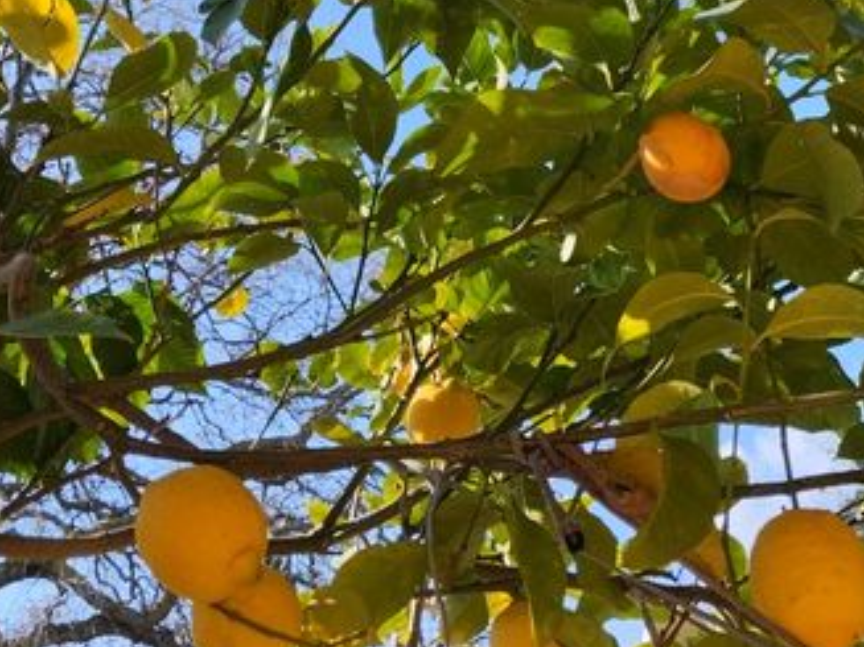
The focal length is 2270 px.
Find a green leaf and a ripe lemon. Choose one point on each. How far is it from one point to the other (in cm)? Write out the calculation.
Green leaf: pixel (846, 318), depth ≈ 111.8 cm
Ripe lemon: pixel (815, 582), depth ≈ 120.3 cm
Offset across the image ≈ 15.0 cm
Depth offset = 120.3 − 111.8 = 8.5 cm
Straight-line distance = √(offset across the image² + depth offset²) = √(15.0² + 8.5²) = 17.2 cm
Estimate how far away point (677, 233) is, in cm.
141.5
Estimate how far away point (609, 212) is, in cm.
142.2
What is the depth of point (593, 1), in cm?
142.6
